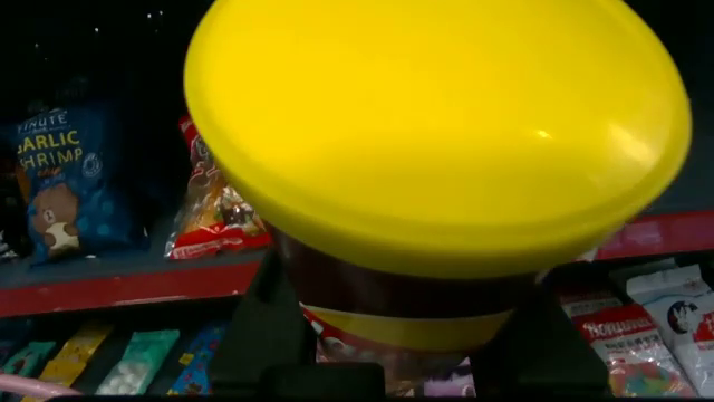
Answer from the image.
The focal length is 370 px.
What is the depth value of the spot at pixel (609,294) (cm)? No need to be exact.
75 cm.

The spot at pixel (665,318): less than 30 cm from camera?
no

i need the depth for the spot at pixel (696,97)
(in cm) No need to be exact.
That's 53 cm.

Let me check the distance from the spot at pixel (111,355) to the spot at pixel (654,321). (in cm) No need to be exact.
Roughly 124 cm in a straight line.

